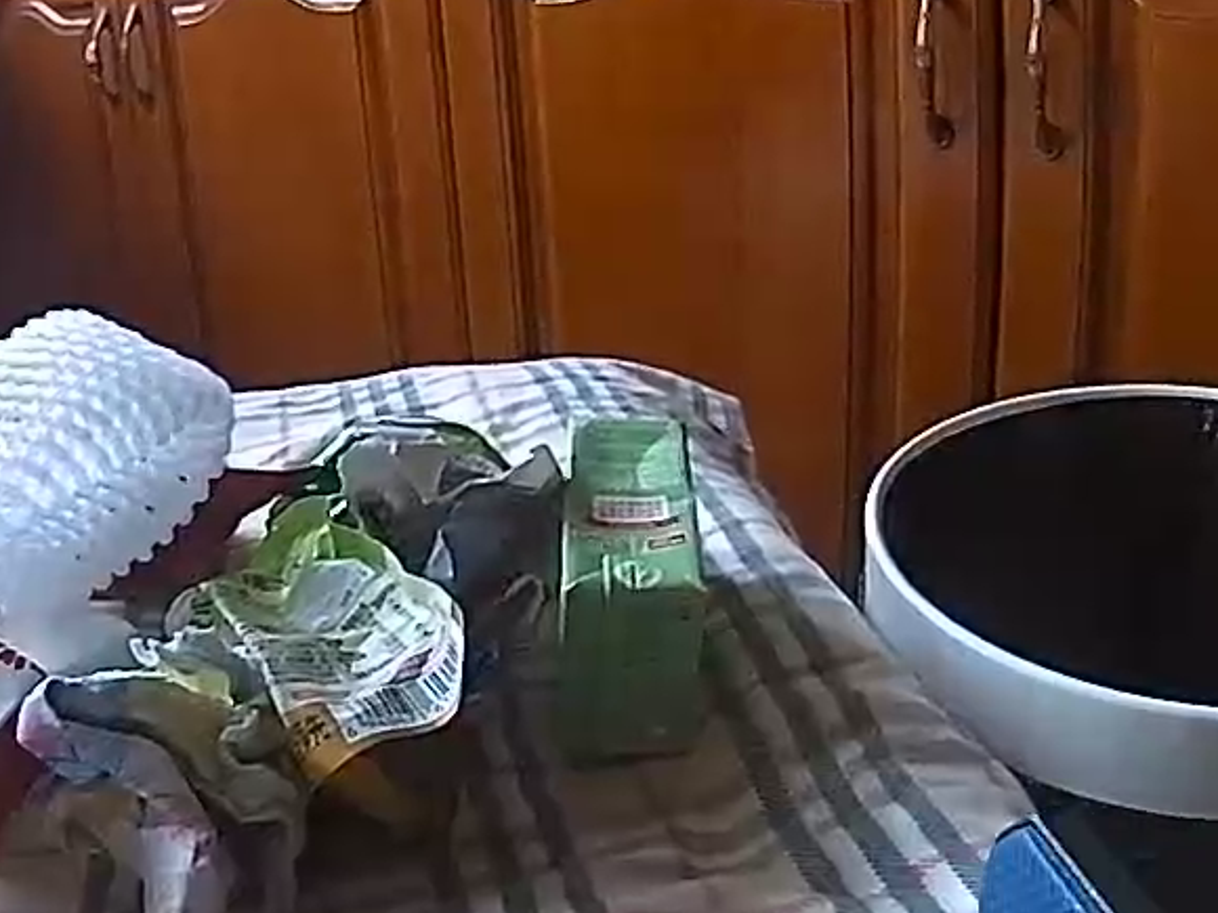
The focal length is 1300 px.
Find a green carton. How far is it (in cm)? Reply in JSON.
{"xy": [631, 618], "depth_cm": 28.0}
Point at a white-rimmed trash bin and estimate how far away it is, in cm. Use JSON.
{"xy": [1198, 607], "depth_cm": 40.9}
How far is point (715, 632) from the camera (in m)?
0.328
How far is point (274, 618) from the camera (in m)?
0.309
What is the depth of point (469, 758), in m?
0.306
